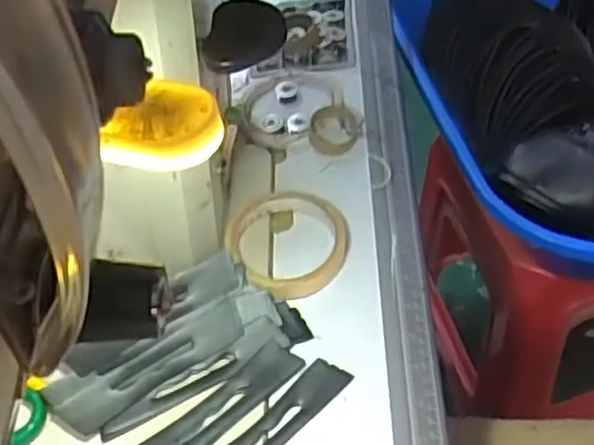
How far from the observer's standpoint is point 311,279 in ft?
1.756

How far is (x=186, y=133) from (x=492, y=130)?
609mm

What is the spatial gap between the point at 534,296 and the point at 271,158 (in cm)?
37.3

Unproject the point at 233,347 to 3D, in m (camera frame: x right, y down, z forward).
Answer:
(-0.043, 0.084, 0.508)

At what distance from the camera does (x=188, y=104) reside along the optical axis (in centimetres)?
24.6

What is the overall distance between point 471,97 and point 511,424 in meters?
0.378

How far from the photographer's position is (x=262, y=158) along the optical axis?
63.1cm

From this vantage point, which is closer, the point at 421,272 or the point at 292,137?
the point at 421,272

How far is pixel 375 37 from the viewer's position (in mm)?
735

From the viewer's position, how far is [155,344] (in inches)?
19.45

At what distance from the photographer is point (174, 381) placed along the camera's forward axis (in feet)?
1.628

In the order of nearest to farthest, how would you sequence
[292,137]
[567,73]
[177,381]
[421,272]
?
[177,381] → [421,272] → [292,137] → [567,73]

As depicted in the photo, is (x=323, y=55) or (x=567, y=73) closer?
(x=323, y=55)

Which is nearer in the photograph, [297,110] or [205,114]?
[205,114]

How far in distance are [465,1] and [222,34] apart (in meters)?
0.625

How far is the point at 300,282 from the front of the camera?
20.97 inches

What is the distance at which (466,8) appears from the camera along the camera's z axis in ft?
3.102

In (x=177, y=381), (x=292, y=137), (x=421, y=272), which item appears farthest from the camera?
(x=292, y=137)

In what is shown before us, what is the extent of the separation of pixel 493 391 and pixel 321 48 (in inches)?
21.68

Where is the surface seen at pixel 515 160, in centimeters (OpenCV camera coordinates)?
(20.9, -6.0, 72.0)

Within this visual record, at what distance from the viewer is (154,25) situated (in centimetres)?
37.1

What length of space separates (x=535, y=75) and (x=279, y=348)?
1.528 ft

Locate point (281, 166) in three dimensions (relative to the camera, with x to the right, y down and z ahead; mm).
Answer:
(-13, -47, 625)
